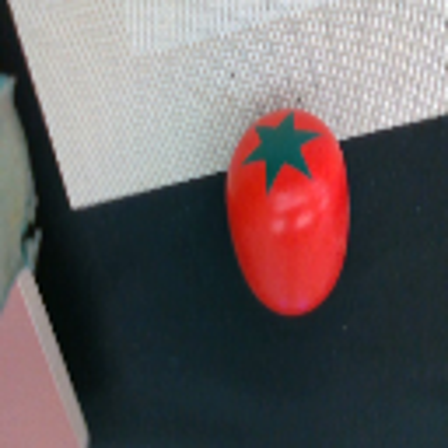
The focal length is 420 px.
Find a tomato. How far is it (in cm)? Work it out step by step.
Position in the image: (288, 211)
Endpoints: (229, 211), (348, 211)
Apparent size = 348 - 229 = 119 px
Physical size ≈ 4.7 cm
Depth = focal length × physical size / apparent size = 420 × 4.7 / 119 = 16.6 cm
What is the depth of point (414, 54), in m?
0.174
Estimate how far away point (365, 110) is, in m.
0.184
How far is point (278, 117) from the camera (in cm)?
17.4
